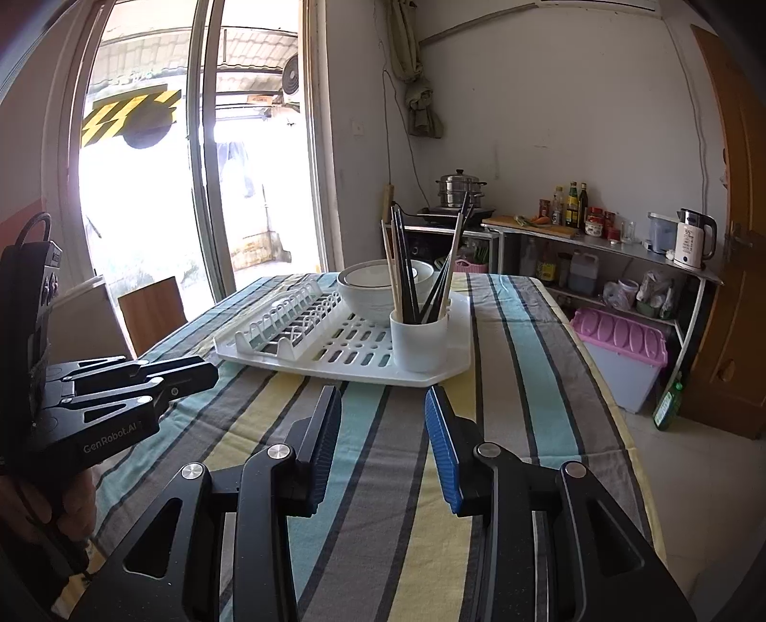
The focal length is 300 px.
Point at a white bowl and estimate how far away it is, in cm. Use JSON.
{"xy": [371, 301], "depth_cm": 41.8}
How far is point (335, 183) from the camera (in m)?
1.427
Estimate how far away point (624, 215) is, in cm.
108.2
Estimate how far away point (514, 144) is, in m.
1.388
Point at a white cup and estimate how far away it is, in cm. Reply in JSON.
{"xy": [419, 344], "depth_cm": 32.5}
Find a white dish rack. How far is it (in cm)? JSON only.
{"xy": [301, 312], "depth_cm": 53.5}
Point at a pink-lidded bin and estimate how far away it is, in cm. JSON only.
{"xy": [628, 353], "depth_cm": 91.7}
